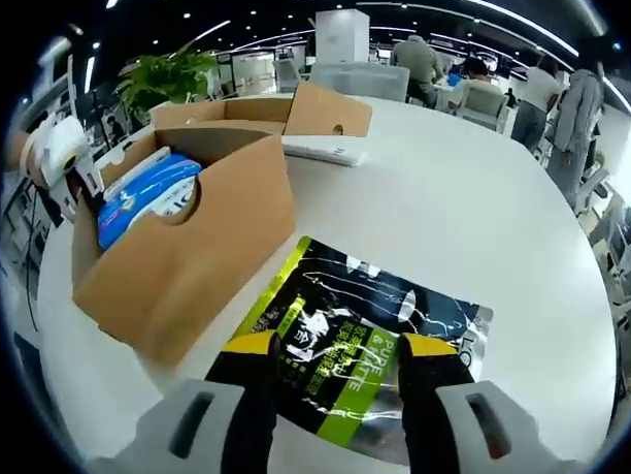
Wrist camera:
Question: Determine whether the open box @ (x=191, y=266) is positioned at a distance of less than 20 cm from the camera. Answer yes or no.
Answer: yes

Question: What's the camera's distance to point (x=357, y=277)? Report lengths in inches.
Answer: 6.0 in

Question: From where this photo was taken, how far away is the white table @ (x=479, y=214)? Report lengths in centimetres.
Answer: 19.0 cm

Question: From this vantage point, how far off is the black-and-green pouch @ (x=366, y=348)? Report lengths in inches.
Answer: 4.5 in

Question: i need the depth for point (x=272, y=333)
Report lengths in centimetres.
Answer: 10.4 cm

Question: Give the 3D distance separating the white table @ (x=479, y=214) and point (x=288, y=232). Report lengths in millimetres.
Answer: 206 mm

